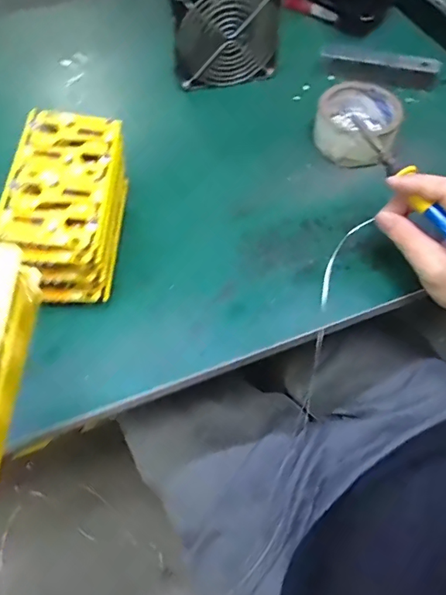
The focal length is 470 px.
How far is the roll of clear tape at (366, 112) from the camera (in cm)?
52.3
